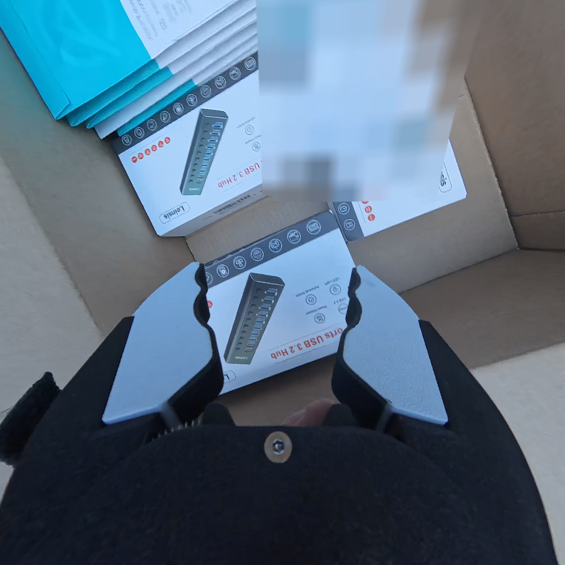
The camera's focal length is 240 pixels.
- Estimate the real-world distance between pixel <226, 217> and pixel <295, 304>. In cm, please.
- About 15.5 cm apart.
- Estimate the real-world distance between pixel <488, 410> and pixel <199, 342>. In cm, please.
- About 8.2 cm apart.
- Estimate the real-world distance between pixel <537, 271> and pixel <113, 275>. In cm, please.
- About 35.0 cm apart.
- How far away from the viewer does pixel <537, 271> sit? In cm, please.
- I'd estimate 19.9 cm.
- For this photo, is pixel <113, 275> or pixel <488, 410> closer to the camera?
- It's pixel <488, 410>.
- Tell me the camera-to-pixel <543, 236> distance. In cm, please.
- Looks like 22.6 cm.
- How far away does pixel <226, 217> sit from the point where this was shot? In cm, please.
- Roughly 28.4 cm.
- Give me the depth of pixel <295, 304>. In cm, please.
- It's 18.7 cm away.
